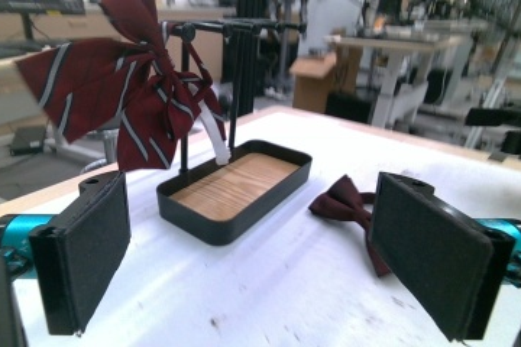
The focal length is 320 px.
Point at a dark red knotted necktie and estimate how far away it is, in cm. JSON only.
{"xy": [93, 86], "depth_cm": 21.4}
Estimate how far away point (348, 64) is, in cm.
226.3
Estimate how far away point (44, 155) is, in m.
1.961
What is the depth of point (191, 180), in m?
0.379
